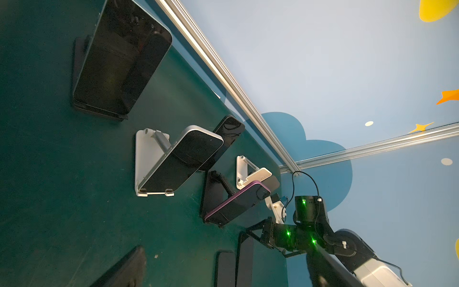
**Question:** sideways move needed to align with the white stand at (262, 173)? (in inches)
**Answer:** right: 4

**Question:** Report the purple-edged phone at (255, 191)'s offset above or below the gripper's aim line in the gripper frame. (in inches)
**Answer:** down: 5

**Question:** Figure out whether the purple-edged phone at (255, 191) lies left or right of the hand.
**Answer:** right

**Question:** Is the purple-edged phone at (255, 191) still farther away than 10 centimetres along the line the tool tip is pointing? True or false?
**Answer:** True

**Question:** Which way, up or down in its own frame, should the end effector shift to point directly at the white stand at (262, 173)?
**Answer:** down

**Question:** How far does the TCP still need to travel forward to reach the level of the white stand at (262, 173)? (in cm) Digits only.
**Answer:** 35

